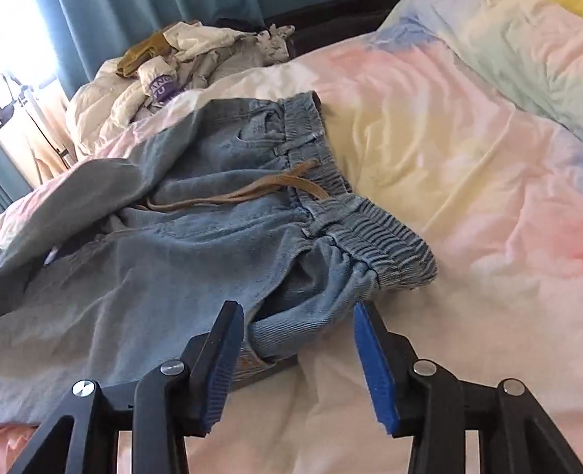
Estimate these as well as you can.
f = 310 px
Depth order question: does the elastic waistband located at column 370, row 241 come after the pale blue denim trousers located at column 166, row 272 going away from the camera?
no
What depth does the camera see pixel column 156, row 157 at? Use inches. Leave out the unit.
15.8
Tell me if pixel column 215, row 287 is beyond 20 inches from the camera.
no
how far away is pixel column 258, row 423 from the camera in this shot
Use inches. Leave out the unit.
7.6
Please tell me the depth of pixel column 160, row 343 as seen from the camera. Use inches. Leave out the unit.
9.5
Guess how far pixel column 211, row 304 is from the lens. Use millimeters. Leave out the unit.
256
